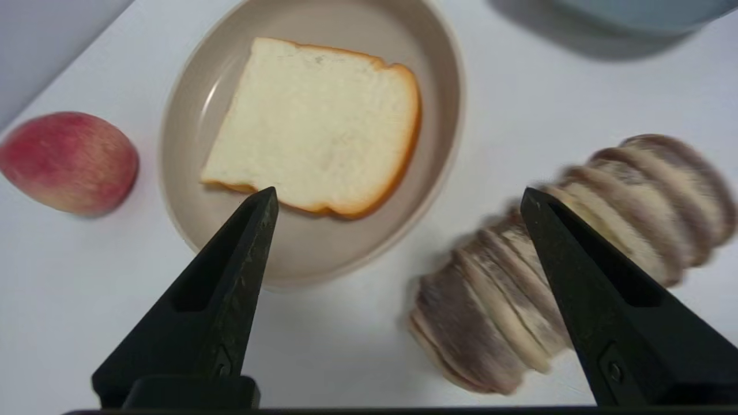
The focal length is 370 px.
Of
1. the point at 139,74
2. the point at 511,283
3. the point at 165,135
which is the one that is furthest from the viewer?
the point at 139,74

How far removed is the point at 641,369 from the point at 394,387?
16.0cm

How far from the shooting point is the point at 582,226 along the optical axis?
98 mm

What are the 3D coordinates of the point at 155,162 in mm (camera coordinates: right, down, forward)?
(-176, -36, 310)

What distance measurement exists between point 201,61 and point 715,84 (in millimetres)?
319

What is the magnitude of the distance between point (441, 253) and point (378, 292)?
0.143 ft

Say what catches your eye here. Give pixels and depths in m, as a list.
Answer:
- plate (444, 74): 0.223 m

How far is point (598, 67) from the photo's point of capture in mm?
212

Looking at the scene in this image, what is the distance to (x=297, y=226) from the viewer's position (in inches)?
9.59

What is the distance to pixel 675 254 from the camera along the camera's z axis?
5.88 inches

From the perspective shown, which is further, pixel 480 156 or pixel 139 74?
pixel 139 74

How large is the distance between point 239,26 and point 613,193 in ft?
0.88

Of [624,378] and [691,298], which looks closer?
[624,378]

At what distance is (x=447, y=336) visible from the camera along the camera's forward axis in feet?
0.55

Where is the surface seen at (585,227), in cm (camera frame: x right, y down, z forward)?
(5.8, 0.6, 9.8)

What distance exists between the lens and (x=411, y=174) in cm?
22.6

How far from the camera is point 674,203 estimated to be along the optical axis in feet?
0.49

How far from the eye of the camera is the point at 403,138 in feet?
0.70
